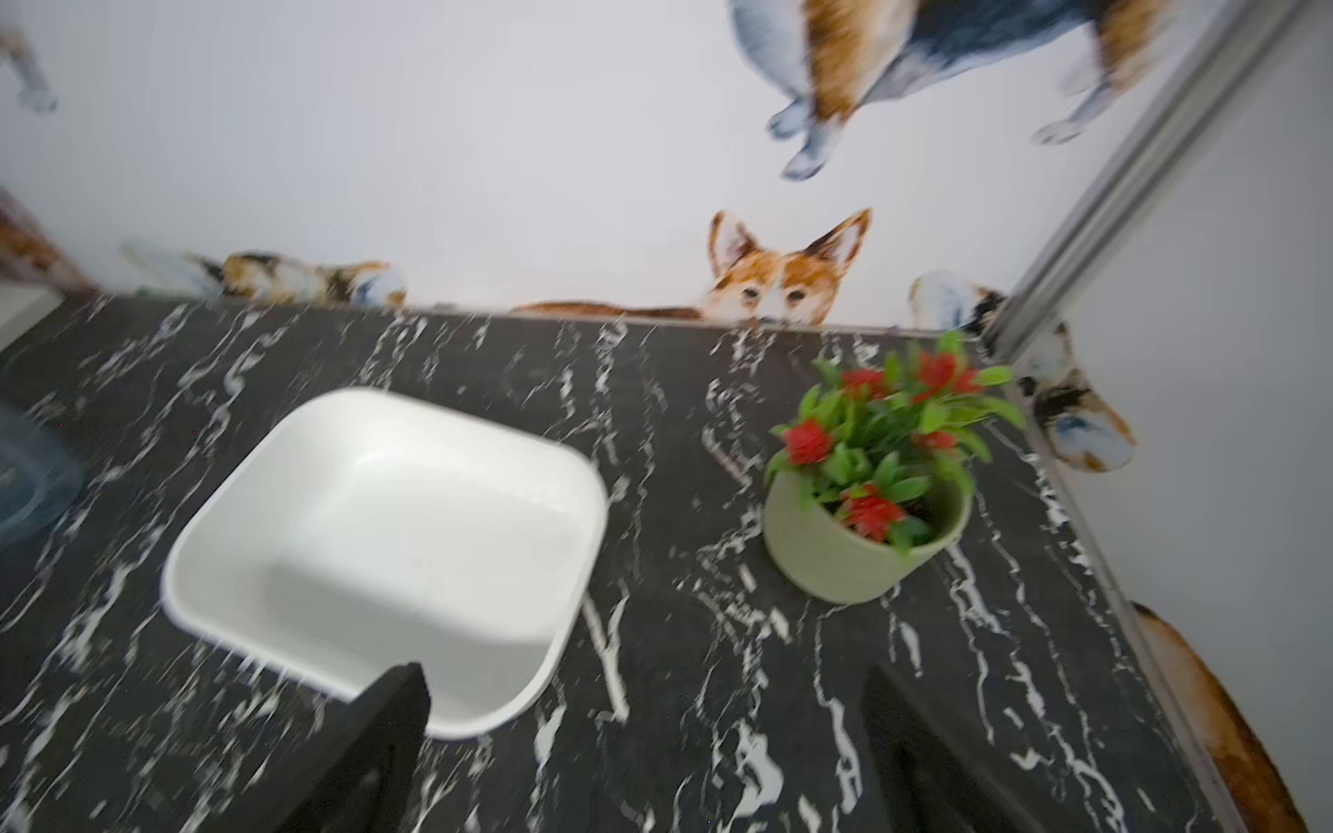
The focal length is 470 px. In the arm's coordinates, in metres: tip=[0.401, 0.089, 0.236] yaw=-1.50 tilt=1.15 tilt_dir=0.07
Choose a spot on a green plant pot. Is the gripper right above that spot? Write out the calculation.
Green plant pot: pixel (844, 568)
Where the gripper would land: (652, 781)
Offset right in the image ≈ 0.115 m
Offset up in the image ≈ 0.093 m
Image right, in the arm's axes = (cos(yaw), sin(yaw)) = (cos(-1.50), sin(-1.50)) = (0.071, -0.997)
Image up, in the arm's axes = (-sin(yaw), cos(yaw)) = (0.997, 0.071)
Move = offset right × image right + offset up × image up = 0.115 × (0.071, -0.997) + 0.093 × (0.997, 0.071) = (0.101, -0.108) m
New position = tip + move = (0.401, 0.089) + (0.101, -0.108) = (0.502, -0.019) m
Distance to move = √(0.101² + (-0.108)²) = 0.148 m
Lined up (within 0.02 m)? 0.148 ≥ 0.02, so no
